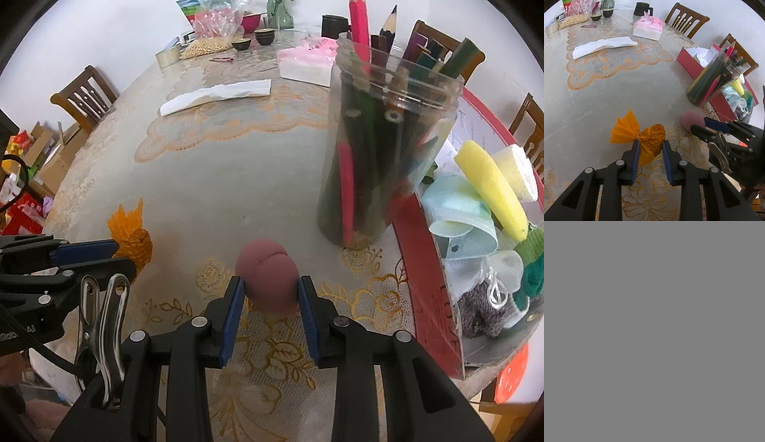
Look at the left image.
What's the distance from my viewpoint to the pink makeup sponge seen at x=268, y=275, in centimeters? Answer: 11.6cm, roughly.
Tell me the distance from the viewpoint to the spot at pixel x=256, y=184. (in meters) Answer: The spot at pixel x=256, y=184 sits about 0.193m away.
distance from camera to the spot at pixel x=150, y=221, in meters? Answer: 0.187m, roughly.
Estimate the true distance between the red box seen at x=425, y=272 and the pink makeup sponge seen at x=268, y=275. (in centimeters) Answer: About 10.4cm.
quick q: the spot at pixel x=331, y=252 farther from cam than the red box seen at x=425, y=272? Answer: Yes
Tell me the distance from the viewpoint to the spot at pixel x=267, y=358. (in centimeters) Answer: I'd estimate 12.5cm.
